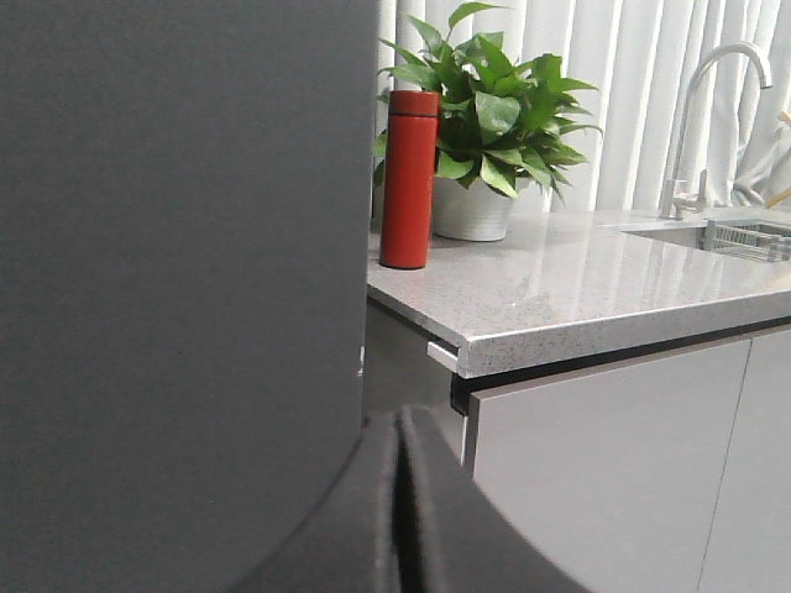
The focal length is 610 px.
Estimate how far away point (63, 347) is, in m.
0.354
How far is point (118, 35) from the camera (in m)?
0.334
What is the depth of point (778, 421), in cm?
98.9
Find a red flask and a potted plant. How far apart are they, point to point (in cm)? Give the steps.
Red flask: at (408, 179), depth ~ 85.8 cm
Potted plant: at (488, 117), depth ~ 96.9 cm
Offset in the image plane ~ 17.5 cm
Depth offset = 96.9 - 85.8 = 11.1 cm
Straight-line distance = sqrt(offset in the image plane**2 + depth offset**2) = sqrt(17.5**2 + 11.1**2) = 20.7 cm
